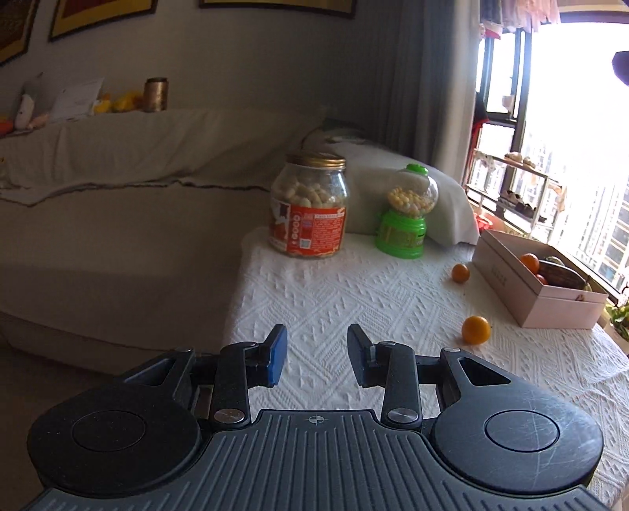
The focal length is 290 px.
> Please tell me whether the green candy dispenser at pixel column 405, row 214 or pixel column 382, row 151 is farther from the camera.
pixel column 382, row 151
> Compare the depth of the covered sofa at pixel column 118, row 204 and the pink box at pixel column 539, row 299; which is closer to the camera?
the pink box
> Quick one: depth of the white tablecloth at pixel column 354, row 299?
348mm
> What's the depth of pixel column 210, row 204 in this frame?
759mm
